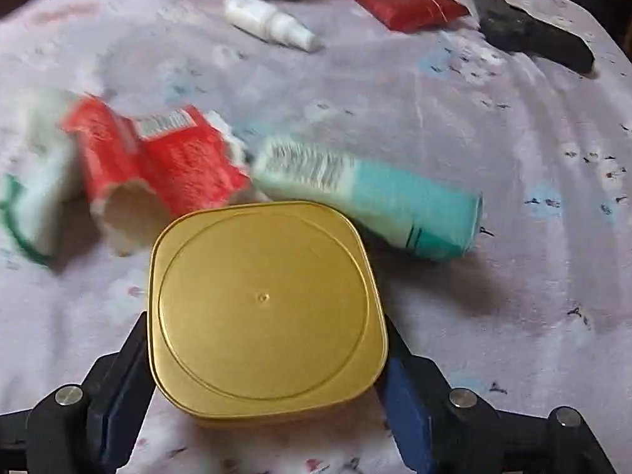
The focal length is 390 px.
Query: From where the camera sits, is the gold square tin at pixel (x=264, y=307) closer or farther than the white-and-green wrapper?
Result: closer
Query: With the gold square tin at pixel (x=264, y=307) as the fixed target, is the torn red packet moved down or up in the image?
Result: down
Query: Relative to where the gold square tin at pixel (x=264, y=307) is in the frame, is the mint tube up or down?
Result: up
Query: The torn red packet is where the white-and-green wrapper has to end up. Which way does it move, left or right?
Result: right
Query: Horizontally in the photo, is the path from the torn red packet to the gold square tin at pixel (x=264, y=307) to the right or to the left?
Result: right
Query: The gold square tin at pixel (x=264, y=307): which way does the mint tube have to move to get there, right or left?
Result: left
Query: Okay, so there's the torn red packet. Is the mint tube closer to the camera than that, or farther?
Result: closer
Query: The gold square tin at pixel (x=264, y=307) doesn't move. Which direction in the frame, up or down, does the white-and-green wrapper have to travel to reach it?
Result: down
